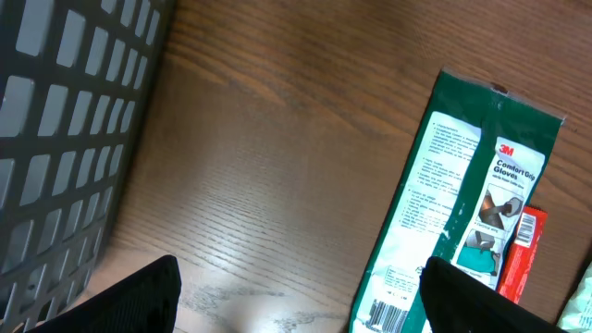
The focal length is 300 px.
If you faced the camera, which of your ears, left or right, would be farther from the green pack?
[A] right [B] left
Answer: A
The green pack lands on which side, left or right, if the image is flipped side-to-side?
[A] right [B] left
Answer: B
